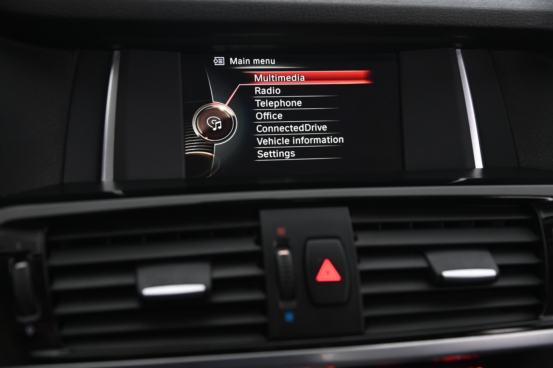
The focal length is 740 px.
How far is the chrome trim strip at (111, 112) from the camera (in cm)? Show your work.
Edge pixels: (114, 51), (106, 190)
True size ≈ 8.7 cm
Size in pixels = √((114 - 106)² + (190 - 51)²) = 139 px
Distance = focal length · true size / size in pixels = 740 · 8.7 / 139 = 46.3 cm
